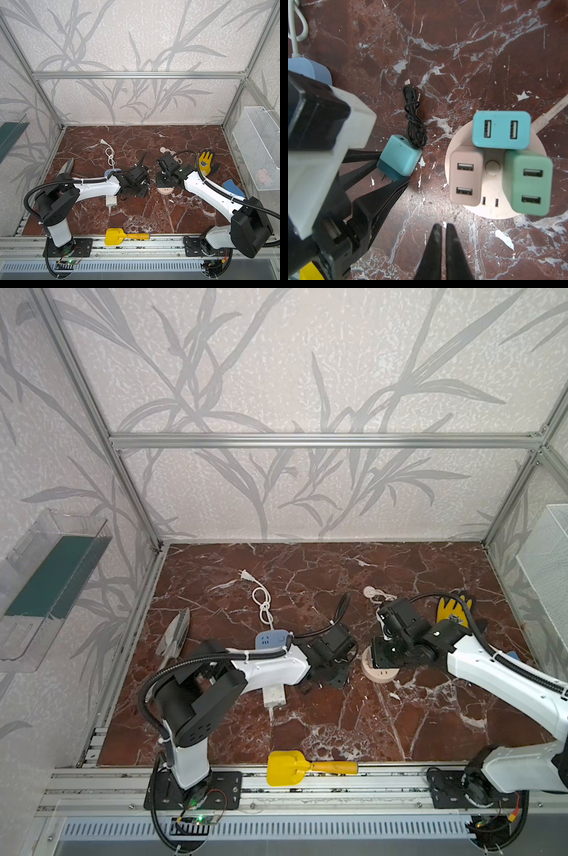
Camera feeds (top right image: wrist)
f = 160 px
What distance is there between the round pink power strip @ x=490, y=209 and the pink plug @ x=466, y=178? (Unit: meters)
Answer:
approx 0.066m
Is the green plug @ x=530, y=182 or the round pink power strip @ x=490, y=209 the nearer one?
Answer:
The nearer one is the green plug.
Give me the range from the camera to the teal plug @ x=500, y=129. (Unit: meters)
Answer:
Its depth is about 0.115m.
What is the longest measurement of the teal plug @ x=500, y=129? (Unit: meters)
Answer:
Roughly 0.040m.
